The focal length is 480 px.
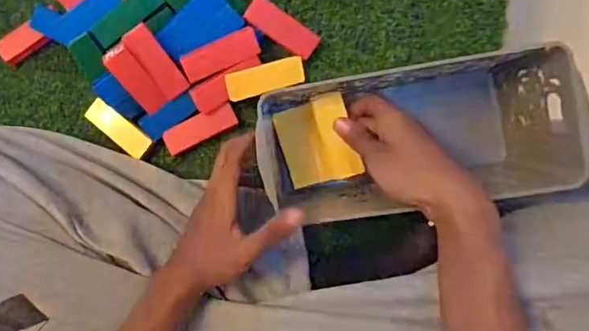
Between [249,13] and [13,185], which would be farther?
[249,13]

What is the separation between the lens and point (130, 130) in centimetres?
52.5

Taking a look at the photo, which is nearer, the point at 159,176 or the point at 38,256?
the point at 38,256

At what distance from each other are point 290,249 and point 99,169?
0.22 m

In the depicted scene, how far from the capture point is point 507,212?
51.9 cm

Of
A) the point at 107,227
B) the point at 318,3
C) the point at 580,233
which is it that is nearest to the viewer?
the point at 107,227

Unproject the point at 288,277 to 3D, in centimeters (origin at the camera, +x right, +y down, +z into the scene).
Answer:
(-1.0, 11.3, 49.4)

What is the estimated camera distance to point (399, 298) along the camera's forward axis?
17.29 inches

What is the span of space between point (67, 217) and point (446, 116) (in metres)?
0.48

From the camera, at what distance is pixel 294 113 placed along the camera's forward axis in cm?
52.6

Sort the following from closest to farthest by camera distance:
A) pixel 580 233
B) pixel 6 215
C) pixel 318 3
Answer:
1. pixel 6 215
2. pixel 580 233
3. pixel 318 3

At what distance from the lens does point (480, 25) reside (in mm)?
564

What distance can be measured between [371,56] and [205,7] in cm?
19.8

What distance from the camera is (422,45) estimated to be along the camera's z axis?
561 millimetres

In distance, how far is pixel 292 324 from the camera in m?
0.45

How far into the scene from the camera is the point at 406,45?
1.845 feet

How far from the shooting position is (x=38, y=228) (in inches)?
16.16

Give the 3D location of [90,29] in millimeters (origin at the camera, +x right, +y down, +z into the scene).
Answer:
(-229, -152, 492)

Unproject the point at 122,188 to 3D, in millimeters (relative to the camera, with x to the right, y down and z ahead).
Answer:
(-183, 25, 482)

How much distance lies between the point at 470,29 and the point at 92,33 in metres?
0.42

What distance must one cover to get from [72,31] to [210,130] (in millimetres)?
197

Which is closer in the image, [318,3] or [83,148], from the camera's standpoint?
[83,148]

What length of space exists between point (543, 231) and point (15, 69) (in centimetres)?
60.5
